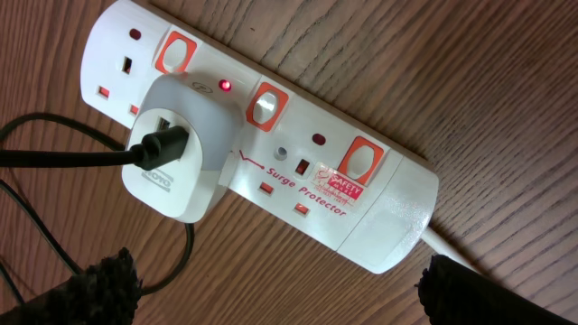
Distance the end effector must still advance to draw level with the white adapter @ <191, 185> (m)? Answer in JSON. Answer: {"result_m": 0.040}
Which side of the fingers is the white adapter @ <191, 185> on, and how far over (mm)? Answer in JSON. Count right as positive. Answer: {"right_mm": -42}
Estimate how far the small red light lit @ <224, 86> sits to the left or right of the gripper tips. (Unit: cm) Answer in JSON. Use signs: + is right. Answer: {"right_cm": -3.2}
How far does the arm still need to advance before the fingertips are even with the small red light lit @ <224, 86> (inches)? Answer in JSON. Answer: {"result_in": 3.1}
